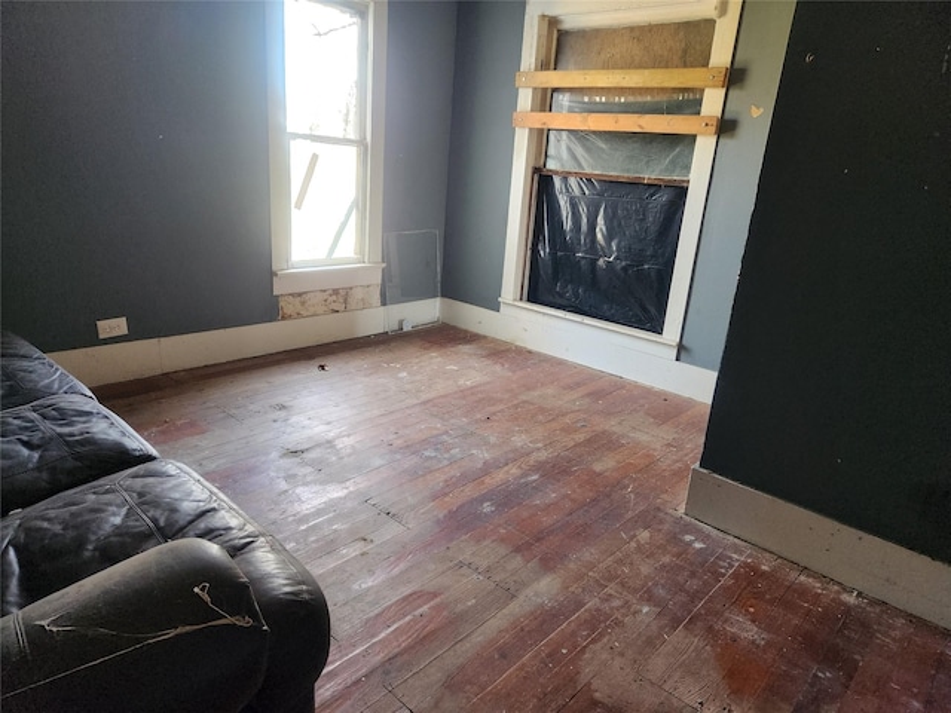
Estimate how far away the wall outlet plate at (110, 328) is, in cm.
314.1
